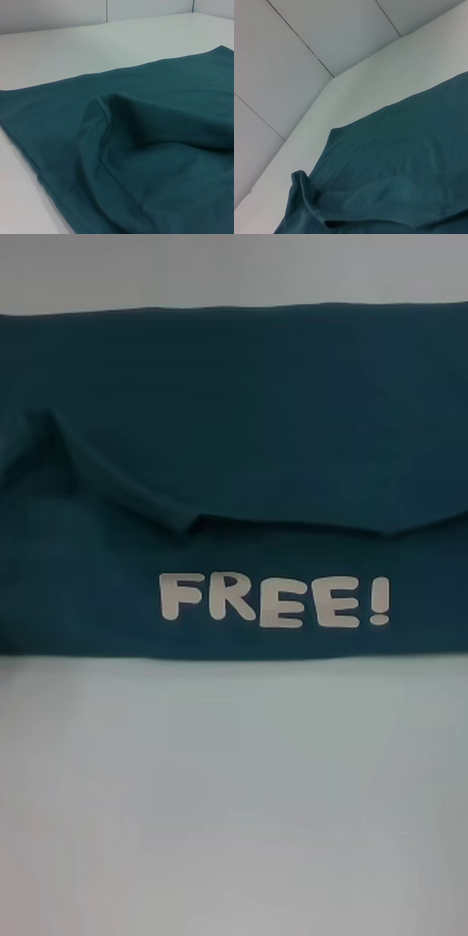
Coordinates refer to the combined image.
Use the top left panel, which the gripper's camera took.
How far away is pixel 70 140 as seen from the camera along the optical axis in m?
0.35

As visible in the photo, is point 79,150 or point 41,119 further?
point 41,119

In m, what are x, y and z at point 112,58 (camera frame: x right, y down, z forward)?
(-0.009, -0.129, 0.653)

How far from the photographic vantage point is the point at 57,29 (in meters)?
0.90

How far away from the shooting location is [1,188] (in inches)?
11.14

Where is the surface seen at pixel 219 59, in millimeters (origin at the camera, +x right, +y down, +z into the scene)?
(215, -121, 633)

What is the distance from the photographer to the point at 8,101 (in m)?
0.45

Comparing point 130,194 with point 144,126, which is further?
point 144,126

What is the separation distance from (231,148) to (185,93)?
6.33 inches

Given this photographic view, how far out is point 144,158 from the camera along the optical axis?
32.3 centimetres

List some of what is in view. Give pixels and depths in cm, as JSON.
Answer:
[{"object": "shirt", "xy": [161, 146], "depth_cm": 33.8}]

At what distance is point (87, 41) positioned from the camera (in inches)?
30.52

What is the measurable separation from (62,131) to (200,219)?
0.643 feet

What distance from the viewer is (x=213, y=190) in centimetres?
28.0

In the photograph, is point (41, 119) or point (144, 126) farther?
point (41, 119)

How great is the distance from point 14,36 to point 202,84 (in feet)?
1.81

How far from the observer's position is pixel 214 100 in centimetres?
45.5

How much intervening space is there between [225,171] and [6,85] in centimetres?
37.8
